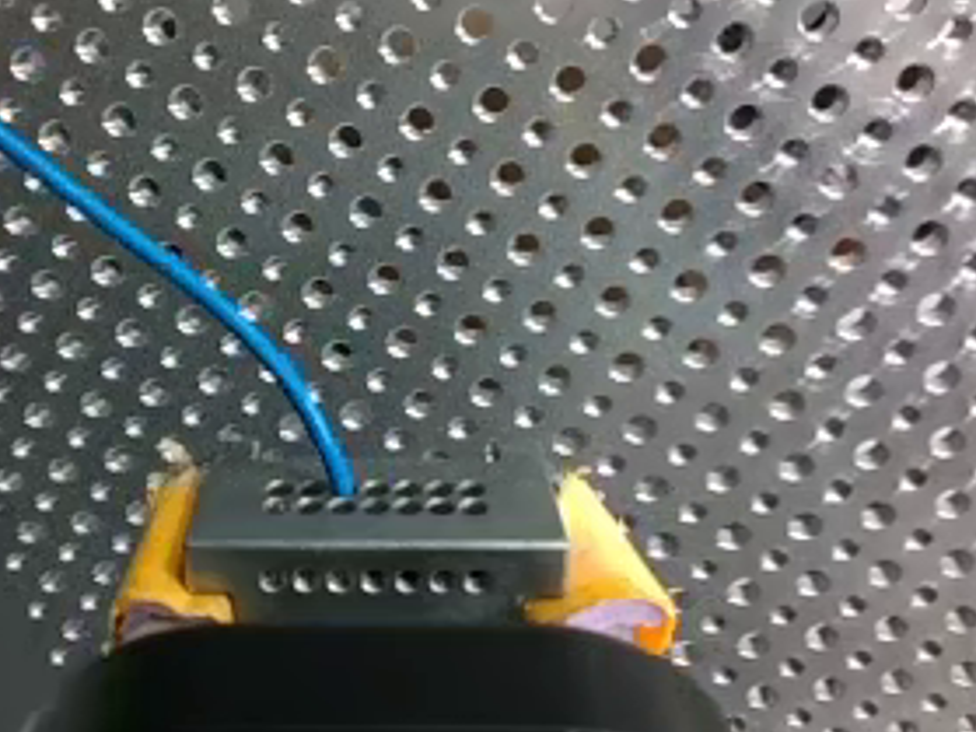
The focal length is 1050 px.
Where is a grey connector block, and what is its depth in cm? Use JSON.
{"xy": [439, 548], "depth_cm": 10.8}
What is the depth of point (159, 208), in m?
0.302
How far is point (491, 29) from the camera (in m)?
0.269
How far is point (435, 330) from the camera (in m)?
0.304
